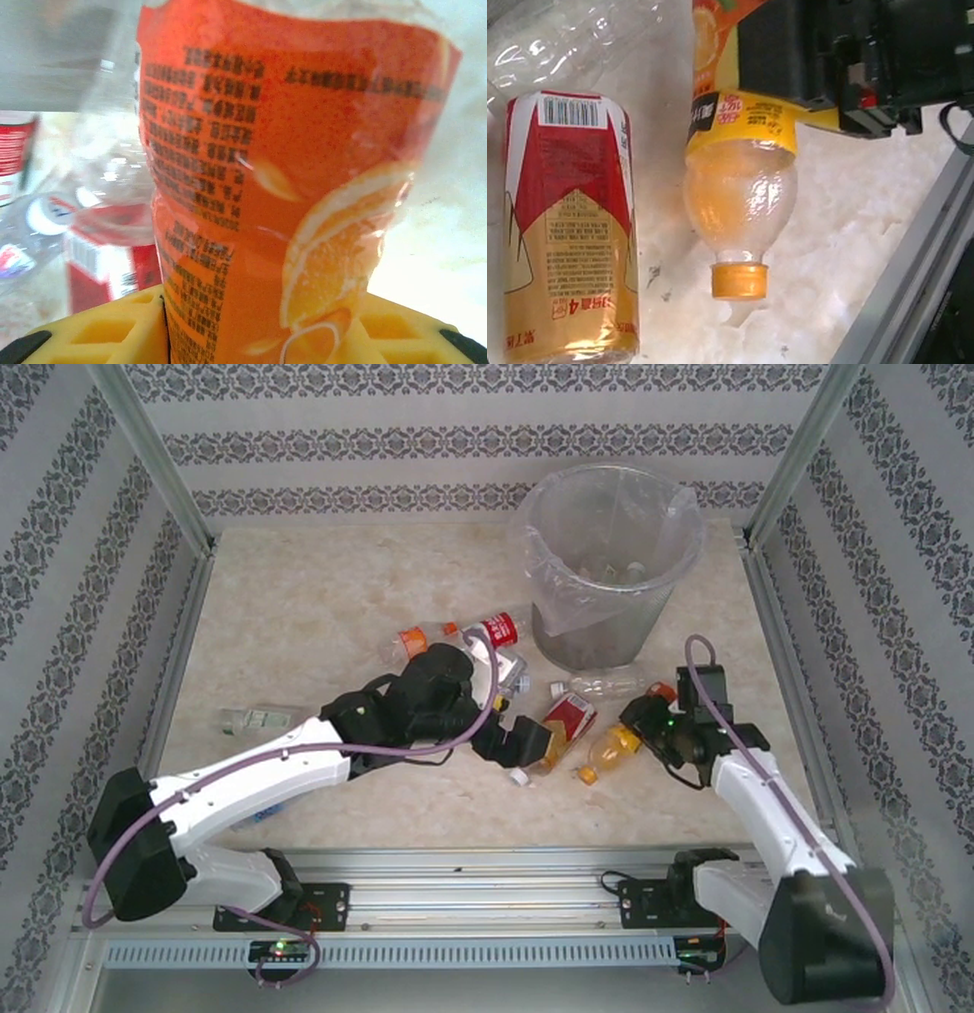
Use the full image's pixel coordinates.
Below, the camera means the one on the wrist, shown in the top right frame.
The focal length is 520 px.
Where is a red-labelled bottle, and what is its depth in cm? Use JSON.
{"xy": [568, 247], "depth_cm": 24.3}
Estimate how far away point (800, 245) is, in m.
0.383
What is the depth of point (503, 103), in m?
0.286
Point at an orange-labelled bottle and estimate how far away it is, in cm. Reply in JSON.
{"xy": [740, 182], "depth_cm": 26.8}
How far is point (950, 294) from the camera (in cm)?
42.3
